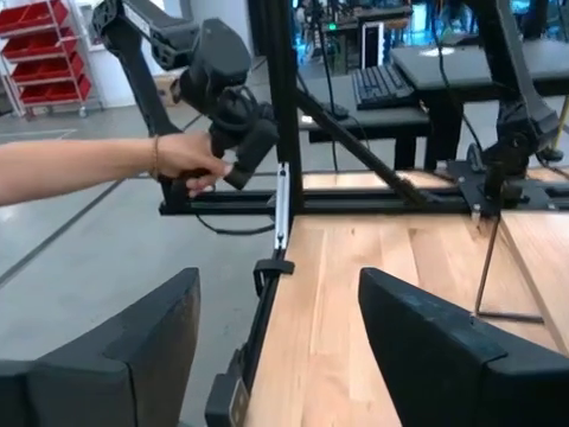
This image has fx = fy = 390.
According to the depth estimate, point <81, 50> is 4.79 metres from the camera.
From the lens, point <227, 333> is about 1.62 metres away.
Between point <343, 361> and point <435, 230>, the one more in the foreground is point <343, 361>.
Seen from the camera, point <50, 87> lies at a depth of 4.84 metres.
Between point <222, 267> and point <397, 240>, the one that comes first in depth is point <397, 240>.
